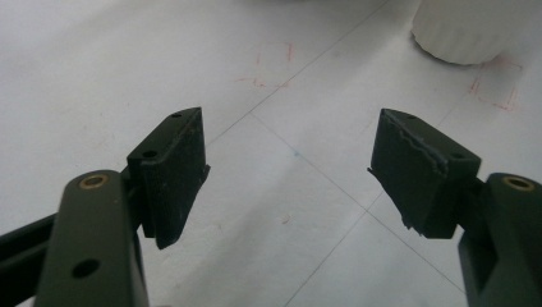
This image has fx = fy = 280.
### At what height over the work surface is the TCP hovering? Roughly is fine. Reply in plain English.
The tips are 5 centimetres up.

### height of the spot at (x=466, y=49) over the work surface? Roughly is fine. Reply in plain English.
Its height is 2 centimetres.

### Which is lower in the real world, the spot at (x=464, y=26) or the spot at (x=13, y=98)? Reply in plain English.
The spot at (x=13, y=98) is lower.

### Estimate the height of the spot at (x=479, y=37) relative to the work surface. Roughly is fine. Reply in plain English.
Its height is 3 centimetres.

